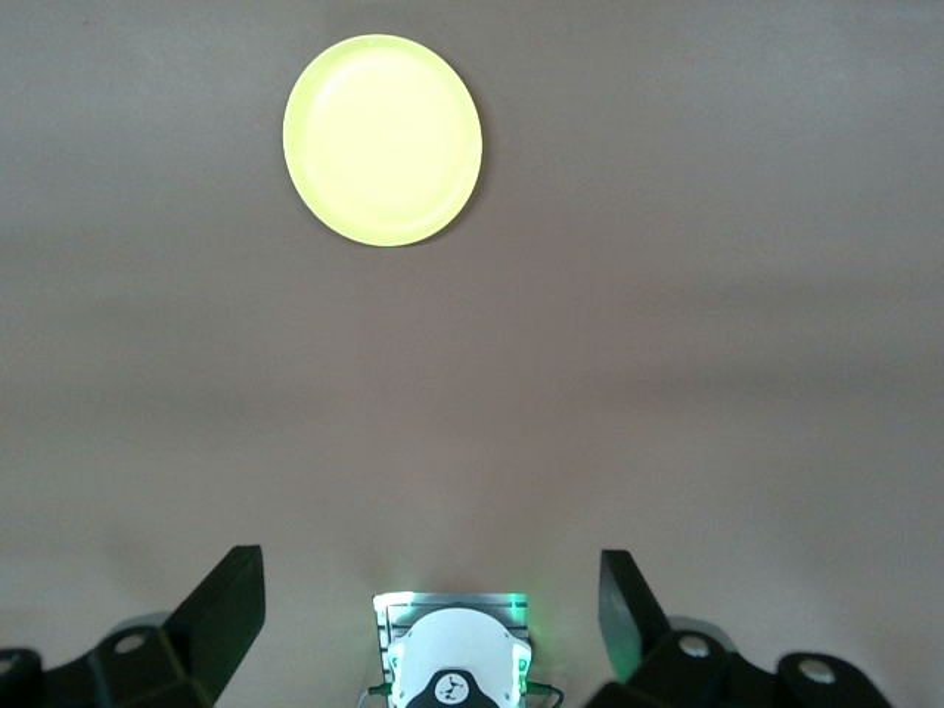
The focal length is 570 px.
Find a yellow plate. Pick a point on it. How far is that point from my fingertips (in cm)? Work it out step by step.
Where the fingertips would meet: pixel (438, 564), depth ≈ 16.4 cm
Yellow plate: pixel (381, 136), depth ≈ 53.5 cm
Ahead = object depth - fingertip depth = 53.5 - 16.4 = 37.1 cm
Right of the fingertips ≈ -7.8 cm
Down from the fingertips ≈ -26.6 cm
Straight-line distance = √(ahead² + right² + down²) = √(37.1² + (-7.8)² + (-26.6)²) = 46.3 cm
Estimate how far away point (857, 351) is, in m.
0.59
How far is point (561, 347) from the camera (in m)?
0.60
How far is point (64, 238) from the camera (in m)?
0.58
